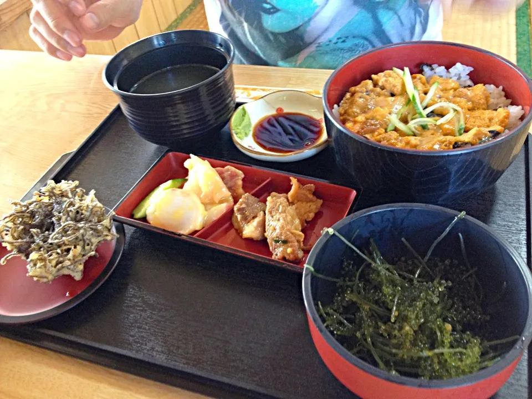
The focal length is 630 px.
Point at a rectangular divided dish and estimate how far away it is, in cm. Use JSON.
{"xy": [224, 224], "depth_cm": 49.7}
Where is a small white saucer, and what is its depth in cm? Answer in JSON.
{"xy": [274, 108], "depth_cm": 59.0}
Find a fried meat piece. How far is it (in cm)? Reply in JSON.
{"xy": [283, 229], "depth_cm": 46.1}
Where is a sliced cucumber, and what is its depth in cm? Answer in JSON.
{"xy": [151, 195], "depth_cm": 51.2}
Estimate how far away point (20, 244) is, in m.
0.446
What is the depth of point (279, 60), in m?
0.703
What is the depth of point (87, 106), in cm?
66.6
